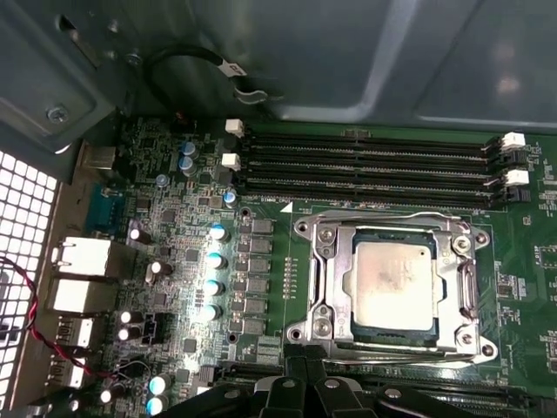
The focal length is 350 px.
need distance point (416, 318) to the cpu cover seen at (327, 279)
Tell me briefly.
About 4.6 centimetres.

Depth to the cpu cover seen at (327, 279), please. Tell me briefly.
Roughly 17.5 centimetres from the viewpoint.

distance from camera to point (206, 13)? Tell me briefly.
I'd say 13.6 centimetres.

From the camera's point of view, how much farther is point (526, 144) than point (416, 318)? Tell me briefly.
Approximately 2.7 centimetres.

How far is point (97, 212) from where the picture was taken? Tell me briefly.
Looks like 18.5 centimetres.

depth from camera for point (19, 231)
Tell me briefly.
Close to 14.0 centimetres.

